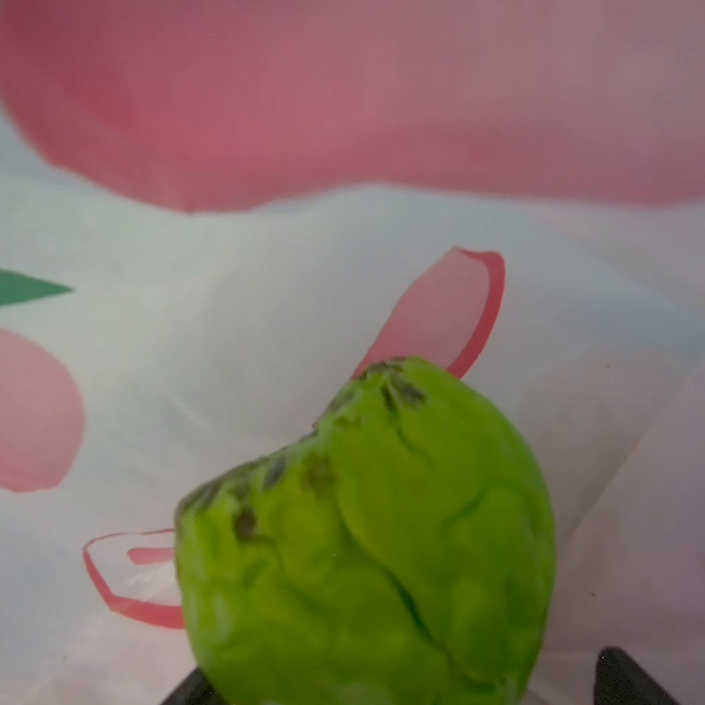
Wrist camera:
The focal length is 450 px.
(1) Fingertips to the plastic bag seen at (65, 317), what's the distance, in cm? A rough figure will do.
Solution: 22
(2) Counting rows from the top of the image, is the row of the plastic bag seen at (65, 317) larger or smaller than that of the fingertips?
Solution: smaller
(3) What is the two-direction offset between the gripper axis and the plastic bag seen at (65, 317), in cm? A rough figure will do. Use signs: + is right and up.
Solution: (-16, 3)
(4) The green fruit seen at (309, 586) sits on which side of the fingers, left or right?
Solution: left
